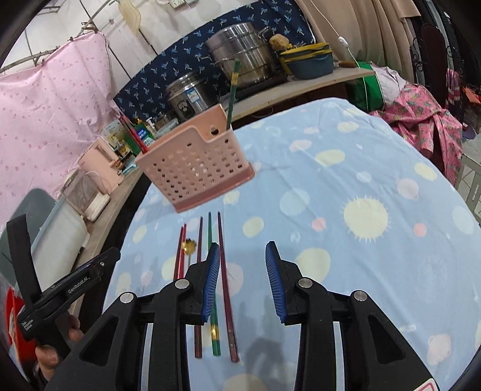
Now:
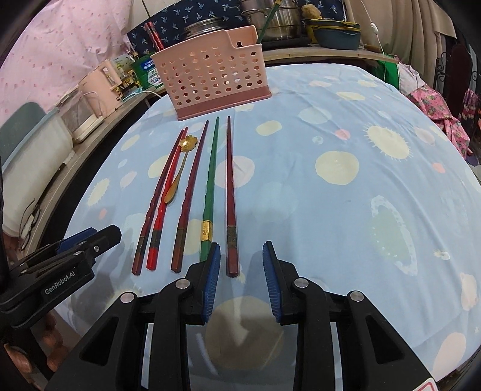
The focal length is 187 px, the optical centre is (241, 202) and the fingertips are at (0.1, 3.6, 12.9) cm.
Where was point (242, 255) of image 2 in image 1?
[240, 348]
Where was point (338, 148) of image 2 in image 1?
[313, 244]
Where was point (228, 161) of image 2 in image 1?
[223, 269]
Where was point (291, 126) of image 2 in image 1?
[272, 222]
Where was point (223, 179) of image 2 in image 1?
[220, 286]
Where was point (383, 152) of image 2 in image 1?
[357, 236]
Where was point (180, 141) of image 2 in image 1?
[182, 242]
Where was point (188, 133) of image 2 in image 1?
[187, 234]
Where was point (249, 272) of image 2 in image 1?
[247, 359]
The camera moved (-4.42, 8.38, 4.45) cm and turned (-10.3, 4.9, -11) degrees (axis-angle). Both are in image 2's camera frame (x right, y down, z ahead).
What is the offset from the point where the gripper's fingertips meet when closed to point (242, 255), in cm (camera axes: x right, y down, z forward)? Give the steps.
Same point in image 1: (240, 348)
Lens distortion: too large to triangulate
Depth by eye ≈ 13.5 cm
Right of the camera = (x − centre x) × depth ÷ focal length = (242 − 241) × 13.5 ÷ 187 = 0.1 cm
Down from the camera = (y − centre y) × depth ÷ focal length = (255 − 202) × 13.5 ÷ 187 = 3.8 cm
Offset = (right, down, depth) − fingertips = (0.1, 3.8, 13.5) − (0.1, 3.6, 12.9) = (0.0, 0.2, 0.6) cm
Would the fingertips close on that exact spot? yes
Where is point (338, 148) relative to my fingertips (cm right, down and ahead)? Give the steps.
Same point in image 1: (313, 244)
Lens distortion: too large to triangulate
Depth by eye ≈ 17.6 cm
Right of the camera ≈ 10.4 cm
Down from the camera ≈ -5.8 cm
Offset = (right, down, depth) − fingertips = (10.4, -5.8, 17.6) − (0.1, 3.6, 12.9) = (10.3, -9.4, 4.7) cm
Would the fingertips close on that exact spot? no
